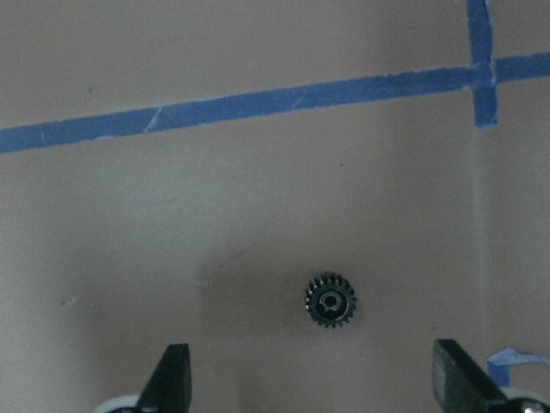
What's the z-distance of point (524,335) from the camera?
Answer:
Estimated at 7.1 inches.
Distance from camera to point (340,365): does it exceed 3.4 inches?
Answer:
yes
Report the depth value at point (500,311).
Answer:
Approximately 7.1 inches.
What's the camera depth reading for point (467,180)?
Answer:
It's 6.8 inches away.
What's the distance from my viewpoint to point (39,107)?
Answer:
Approximately 6.6 inches.
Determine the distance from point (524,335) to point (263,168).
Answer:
Roughly 5.5 inches.
